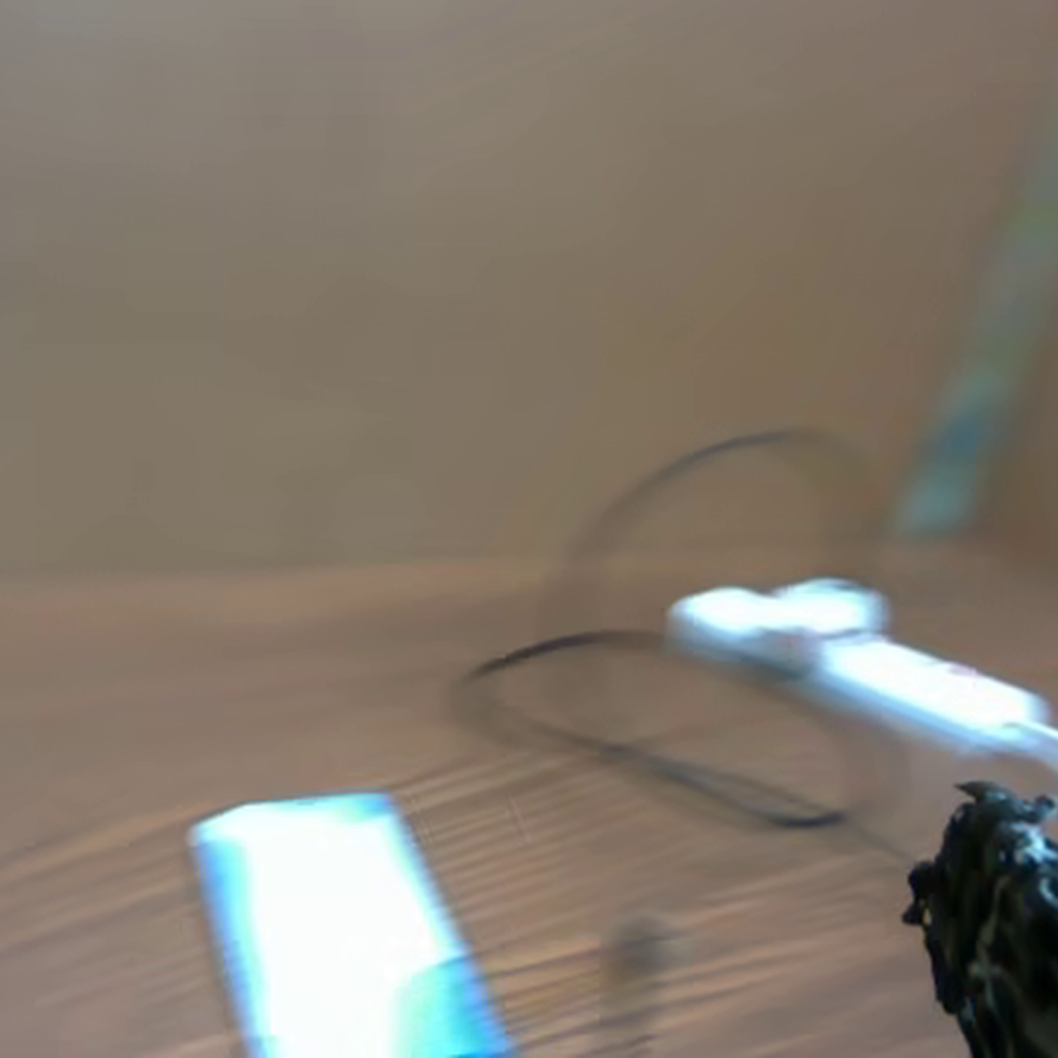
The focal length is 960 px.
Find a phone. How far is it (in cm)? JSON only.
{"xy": [348, 968], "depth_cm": 34.3}
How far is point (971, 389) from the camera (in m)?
1.017
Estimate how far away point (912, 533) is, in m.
1.011
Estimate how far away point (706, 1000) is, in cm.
36.5
